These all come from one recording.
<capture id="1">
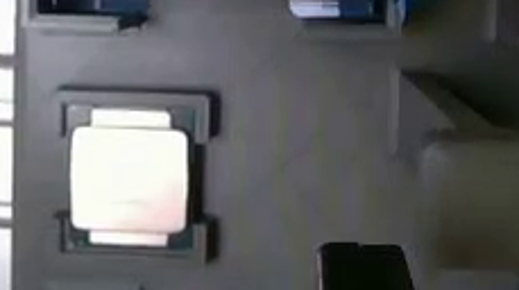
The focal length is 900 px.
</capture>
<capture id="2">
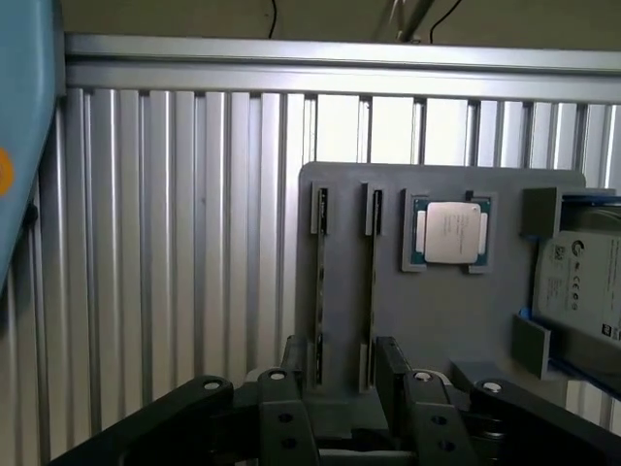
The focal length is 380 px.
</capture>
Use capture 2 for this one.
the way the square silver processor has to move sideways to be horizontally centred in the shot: left.
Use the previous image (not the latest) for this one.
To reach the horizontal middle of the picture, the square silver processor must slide right.
